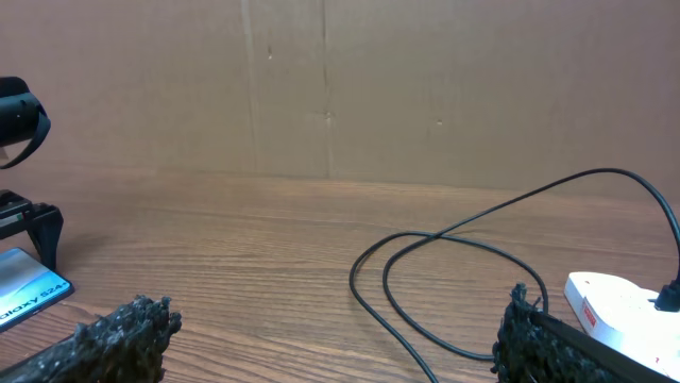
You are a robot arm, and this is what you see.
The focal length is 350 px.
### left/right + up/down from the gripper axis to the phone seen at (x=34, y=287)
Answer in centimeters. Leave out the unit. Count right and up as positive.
[-34.0, -18.7]

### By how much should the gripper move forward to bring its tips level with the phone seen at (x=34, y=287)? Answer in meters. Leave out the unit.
0.228

